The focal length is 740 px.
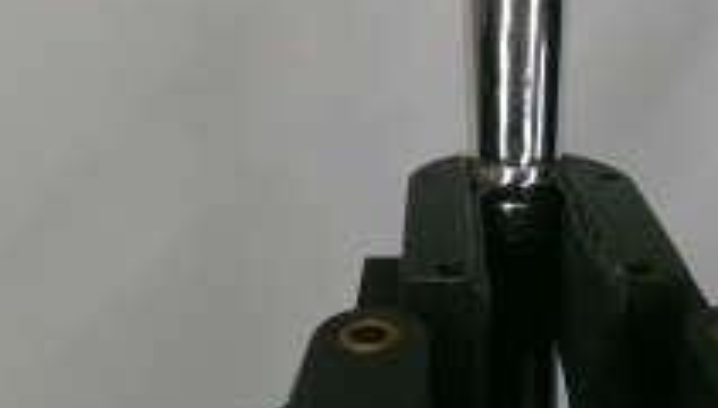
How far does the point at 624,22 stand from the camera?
0.200 meters

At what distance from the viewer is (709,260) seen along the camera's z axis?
176 millimetres

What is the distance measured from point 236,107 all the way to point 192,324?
6.1cm

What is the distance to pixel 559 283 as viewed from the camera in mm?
84

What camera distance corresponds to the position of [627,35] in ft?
0.652

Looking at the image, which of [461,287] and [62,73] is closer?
[461,287]

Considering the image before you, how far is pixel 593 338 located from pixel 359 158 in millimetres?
131

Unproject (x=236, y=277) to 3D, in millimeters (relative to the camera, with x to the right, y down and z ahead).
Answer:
(-31, 19, 196)

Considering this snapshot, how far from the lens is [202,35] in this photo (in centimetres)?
22.2

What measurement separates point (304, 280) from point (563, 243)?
11.7cm

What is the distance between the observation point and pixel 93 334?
19.8 cm

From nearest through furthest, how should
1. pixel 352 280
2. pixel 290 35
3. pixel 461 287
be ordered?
pixel 461 287, pixel 352 280, pixel 290 35

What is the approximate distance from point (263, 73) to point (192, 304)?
67 mm

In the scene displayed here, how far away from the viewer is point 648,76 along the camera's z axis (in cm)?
19.4

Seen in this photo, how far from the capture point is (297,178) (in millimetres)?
202

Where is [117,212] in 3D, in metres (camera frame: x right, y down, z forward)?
(-0.065, 0.002, 0.208)

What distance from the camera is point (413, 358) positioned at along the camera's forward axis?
0.215 ft

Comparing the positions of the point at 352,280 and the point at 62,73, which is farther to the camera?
the point at 62,73

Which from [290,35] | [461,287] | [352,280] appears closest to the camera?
[461,287]

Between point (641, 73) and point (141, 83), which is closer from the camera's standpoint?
point (641, 73)

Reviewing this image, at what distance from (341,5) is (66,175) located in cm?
9.1

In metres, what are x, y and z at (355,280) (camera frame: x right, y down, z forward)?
(0.000, 0.019, 0.191)

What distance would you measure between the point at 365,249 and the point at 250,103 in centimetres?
5.5
